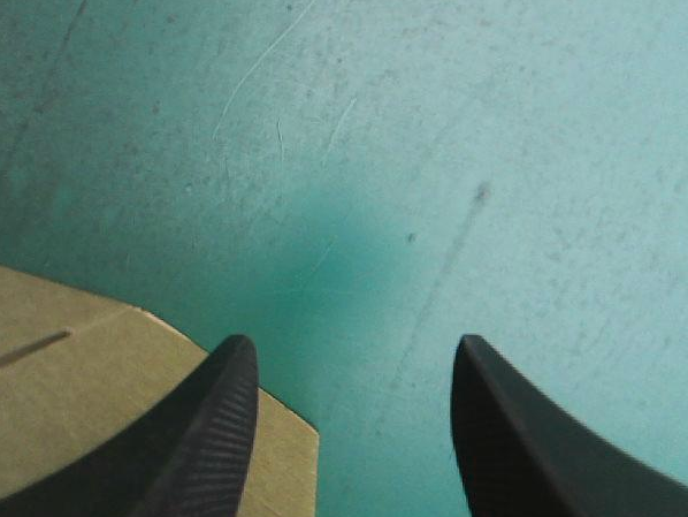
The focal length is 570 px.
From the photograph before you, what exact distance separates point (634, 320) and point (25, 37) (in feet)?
0.970

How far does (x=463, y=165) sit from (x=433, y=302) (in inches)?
2.50

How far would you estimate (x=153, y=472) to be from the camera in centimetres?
7.2

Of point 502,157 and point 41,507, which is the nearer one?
point 41,507

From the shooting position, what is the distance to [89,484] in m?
0.070

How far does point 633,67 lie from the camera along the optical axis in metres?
0.250

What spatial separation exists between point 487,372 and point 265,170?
0.171 meters

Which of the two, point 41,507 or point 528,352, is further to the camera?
point 528,352

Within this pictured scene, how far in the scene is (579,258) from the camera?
26.0cm

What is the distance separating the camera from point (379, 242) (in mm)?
256

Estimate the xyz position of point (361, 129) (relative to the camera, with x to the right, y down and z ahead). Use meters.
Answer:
(0.008, -0.057, 0.249)

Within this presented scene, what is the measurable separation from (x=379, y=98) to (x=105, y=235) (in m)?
0.135

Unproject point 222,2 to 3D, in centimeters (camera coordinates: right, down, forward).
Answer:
(-5.2, -11.0, 24.0)

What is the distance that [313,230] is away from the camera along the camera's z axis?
25.4cm

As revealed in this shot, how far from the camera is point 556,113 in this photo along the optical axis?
0.825 ft

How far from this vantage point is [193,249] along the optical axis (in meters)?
0.254

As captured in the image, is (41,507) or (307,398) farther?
(307,398)

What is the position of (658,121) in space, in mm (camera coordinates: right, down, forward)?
(141, -62, 254)

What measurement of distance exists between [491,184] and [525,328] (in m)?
0.068

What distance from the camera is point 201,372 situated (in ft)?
0.333

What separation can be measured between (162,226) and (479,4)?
17.0cm
